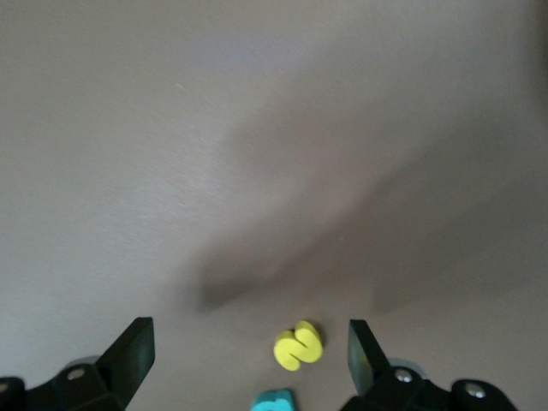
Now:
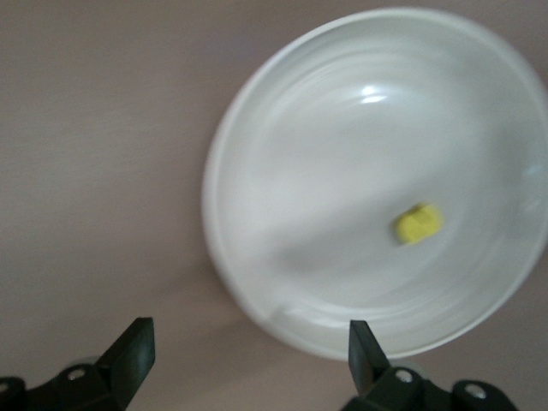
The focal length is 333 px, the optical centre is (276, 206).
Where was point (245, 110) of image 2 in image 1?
out of view
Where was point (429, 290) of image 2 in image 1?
out of view
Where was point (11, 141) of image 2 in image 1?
[294, 25]
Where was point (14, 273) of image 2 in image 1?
[320, 197]
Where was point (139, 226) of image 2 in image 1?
[467, 88]
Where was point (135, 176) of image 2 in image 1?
[453, 20]
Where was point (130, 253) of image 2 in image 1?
[460, 128]
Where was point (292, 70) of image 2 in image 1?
out of view
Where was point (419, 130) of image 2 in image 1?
out of view
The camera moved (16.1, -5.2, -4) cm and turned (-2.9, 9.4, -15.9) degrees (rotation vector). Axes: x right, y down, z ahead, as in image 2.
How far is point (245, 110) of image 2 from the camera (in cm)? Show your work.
In image 1: out of view, so can't triangulate
Depth ≈ 17.7 cm
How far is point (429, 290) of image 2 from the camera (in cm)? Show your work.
In image 1: out of view, so can't triangulate
Depth ≈ 21.7 cm
